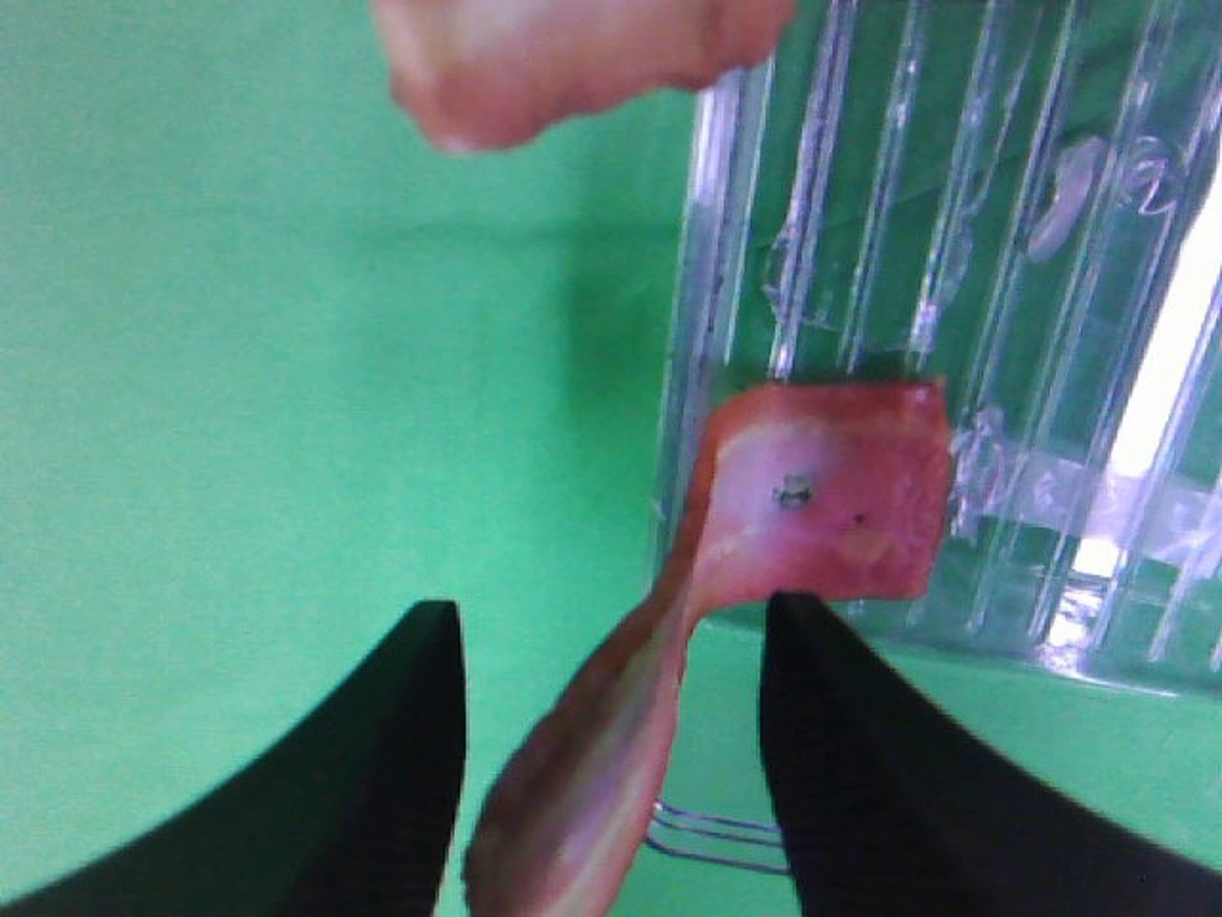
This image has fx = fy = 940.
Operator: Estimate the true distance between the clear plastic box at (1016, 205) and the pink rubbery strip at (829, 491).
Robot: approximately 5.6 centimetres
